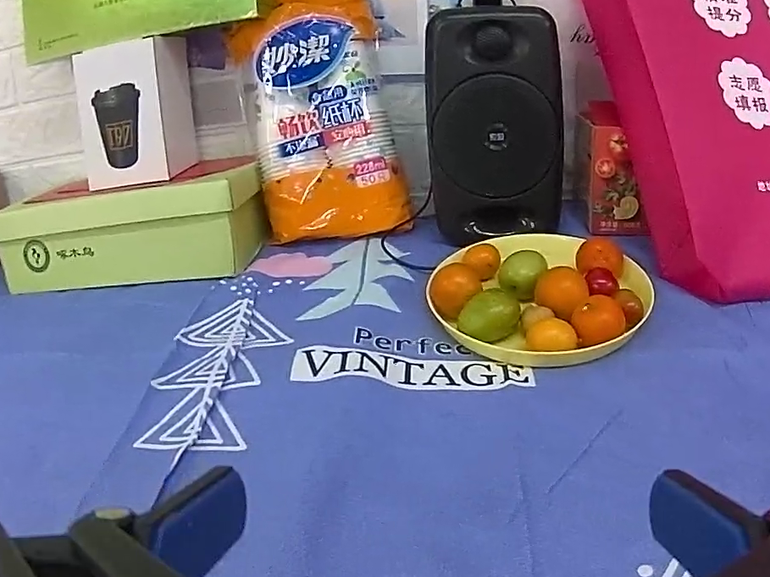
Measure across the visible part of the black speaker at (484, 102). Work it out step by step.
Real span ≈ 12.4 cm
Endpoints: (427, 105), (562, 98)
Span in pixels = sqrt((562 - 427)^2 + (105 - 98)^2) = 135 px
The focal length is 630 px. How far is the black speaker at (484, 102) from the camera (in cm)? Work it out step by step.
Depth = focal length * real span / span in pixels = 630 * 12.4 / 135 = 57.9 cm
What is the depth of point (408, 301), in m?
0.520
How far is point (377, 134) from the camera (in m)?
0.611
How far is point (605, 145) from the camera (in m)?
0.579
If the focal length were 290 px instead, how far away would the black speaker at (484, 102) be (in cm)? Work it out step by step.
Depth = focal length * real span / span in pixels = 290 * 12.4 / 135 = 26.6 cm
